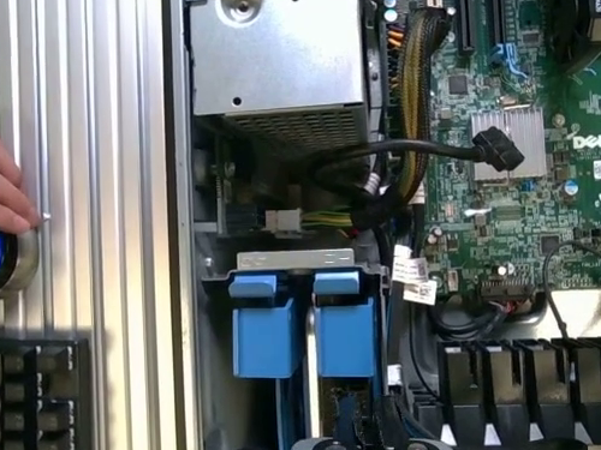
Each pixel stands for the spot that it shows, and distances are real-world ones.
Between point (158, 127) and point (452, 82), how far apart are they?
215 mm

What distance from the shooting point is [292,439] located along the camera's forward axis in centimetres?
19.9

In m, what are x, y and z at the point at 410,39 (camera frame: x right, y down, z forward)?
(0.053, -0.090, 0.228)

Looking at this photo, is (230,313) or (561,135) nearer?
(230,313)

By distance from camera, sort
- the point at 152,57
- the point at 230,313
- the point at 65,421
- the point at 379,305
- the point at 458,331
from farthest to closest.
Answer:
the point at 152,57 → the point at 65,421 → the point at 458,331 → the point at 230,313 → the point at 379,305

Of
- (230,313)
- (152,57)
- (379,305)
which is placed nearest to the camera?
(379,305)

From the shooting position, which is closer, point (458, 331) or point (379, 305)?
point (379, 305)

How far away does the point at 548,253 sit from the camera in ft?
0.954

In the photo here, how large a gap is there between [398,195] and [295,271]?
82mm

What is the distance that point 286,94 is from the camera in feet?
0.563

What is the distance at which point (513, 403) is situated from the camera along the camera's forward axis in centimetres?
22.0

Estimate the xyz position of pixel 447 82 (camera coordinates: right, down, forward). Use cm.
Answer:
(9.7, -9.4, 30.6)

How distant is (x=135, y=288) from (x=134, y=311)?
0.017 m

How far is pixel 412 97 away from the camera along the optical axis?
23.0 cm

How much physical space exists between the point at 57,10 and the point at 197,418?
352 mm

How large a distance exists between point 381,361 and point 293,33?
12.5 centimetres

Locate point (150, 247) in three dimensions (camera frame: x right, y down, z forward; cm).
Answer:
(-11.1, 1.7, 35.9)

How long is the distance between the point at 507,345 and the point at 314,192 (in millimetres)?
150

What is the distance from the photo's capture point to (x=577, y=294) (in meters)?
0.301

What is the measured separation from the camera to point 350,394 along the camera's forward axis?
0.581 feet

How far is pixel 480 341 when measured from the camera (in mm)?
252

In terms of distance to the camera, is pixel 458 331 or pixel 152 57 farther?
pixel 152 57

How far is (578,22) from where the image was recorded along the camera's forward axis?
9.48 inches
